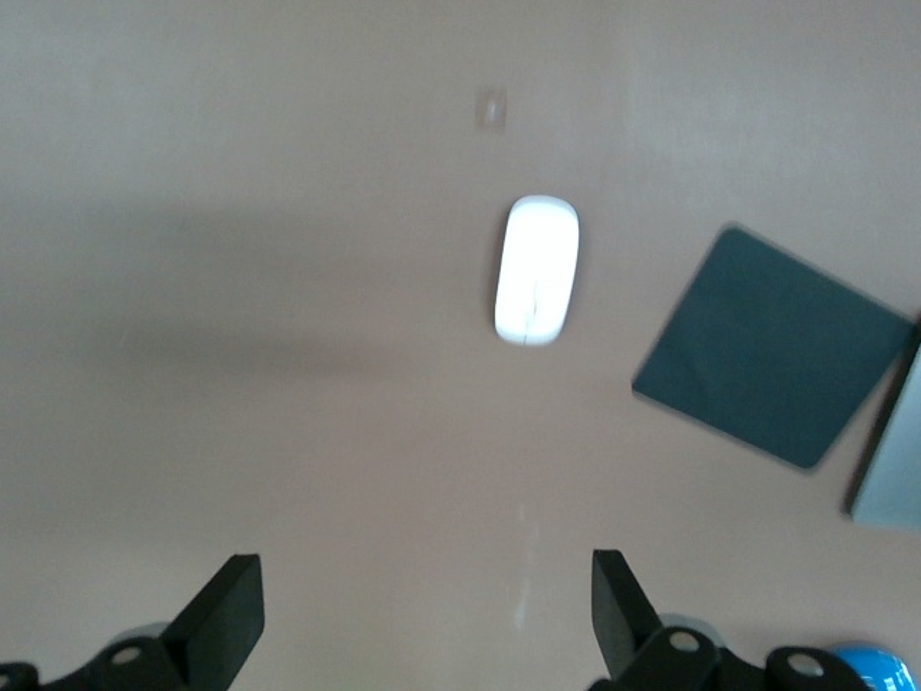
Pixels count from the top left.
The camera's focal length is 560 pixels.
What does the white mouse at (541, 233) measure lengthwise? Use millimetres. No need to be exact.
119 mm
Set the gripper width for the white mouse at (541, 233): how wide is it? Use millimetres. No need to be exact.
57 mm
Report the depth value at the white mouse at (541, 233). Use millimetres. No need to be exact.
429 mm
